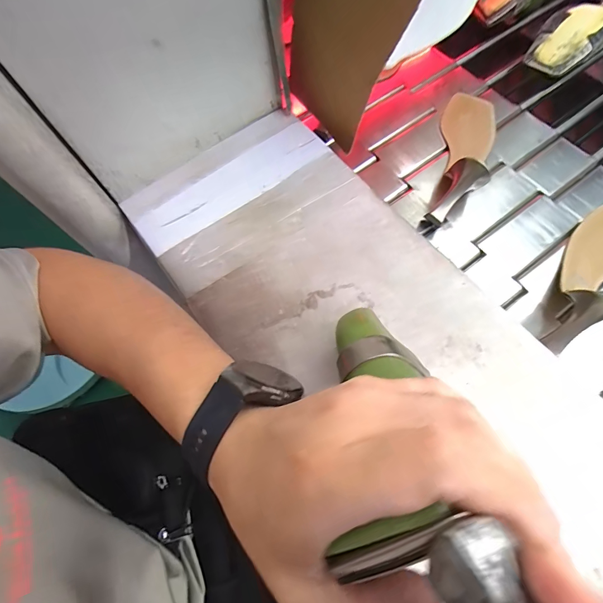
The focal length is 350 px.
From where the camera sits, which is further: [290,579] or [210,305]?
[210,305]

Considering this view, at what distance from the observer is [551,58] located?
0.504 metres

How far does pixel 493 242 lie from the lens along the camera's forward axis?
0.436 m

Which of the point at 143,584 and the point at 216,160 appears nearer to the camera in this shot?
the point at 143,584

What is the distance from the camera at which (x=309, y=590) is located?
135 mm

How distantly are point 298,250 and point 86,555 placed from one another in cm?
30.2

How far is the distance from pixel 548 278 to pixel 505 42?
447 mm

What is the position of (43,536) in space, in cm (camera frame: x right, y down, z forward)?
(-14.9, 13.5, 20.1)

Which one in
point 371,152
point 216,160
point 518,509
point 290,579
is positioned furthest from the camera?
point 371,152

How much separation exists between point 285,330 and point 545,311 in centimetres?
30.6

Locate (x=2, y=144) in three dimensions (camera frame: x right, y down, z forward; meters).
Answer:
(-0.243, -0.127, 0.284)

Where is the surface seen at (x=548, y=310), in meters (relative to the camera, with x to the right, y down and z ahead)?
(0.287, 0.010, 0.407)

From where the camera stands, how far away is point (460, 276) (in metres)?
0.362

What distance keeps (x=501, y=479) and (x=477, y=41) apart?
693 millimetres

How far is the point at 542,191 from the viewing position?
0.459 metres

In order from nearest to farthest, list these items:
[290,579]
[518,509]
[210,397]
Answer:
[518,509]
[290,579]
[210,397]

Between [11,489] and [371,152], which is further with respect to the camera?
[371,152]

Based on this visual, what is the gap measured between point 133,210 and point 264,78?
21.5 centimetres

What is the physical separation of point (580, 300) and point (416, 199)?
214mm

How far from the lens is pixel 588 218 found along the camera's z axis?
435 millimetres

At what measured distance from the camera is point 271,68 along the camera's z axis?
0.403 metres

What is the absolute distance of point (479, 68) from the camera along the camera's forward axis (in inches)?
23.12

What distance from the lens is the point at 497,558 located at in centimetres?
9.5
